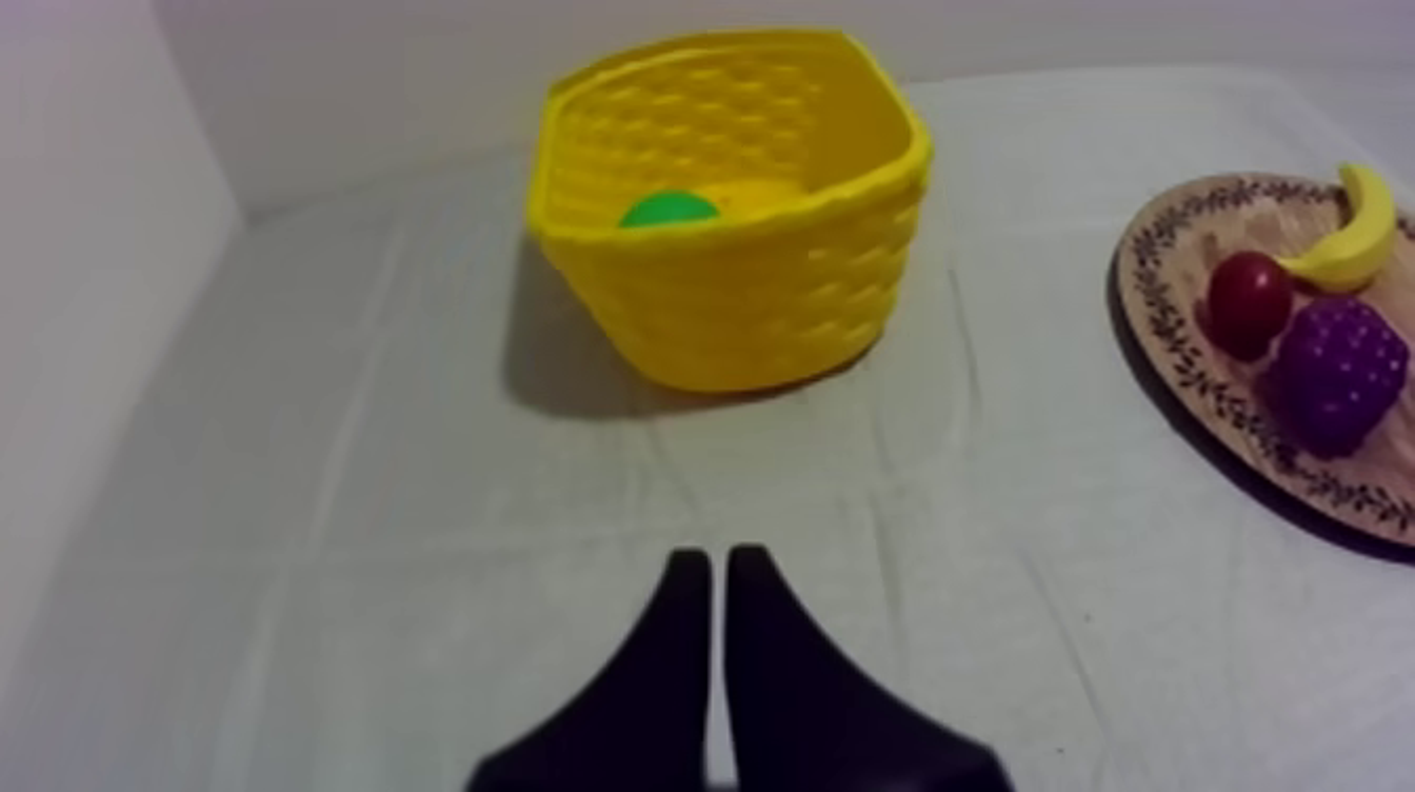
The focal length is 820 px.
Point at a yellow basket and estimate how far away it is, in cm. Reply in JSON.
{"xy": [759, 119], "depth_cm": 51.1}
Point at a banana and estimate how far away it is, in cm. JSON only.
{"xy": [1348, 258], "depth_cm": 37.3}
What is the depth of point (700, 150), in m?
0.52
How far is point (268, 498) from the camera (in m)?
0.42
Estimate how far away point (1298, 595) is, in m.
0.28
